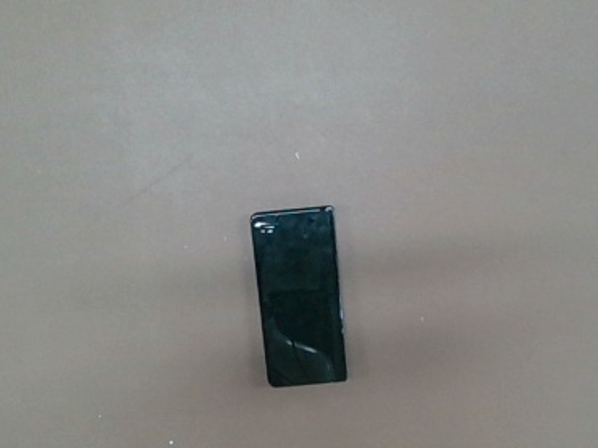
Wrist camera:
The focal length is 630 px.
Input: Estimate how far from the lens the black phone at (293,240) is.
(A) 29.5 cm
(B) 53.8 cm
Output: (B)
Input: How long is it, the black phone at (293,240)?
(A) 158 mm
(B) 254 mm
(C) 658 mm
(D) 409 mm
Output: (A)
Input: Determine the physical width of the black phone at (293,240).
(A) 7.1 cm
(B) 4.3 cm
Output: (A)
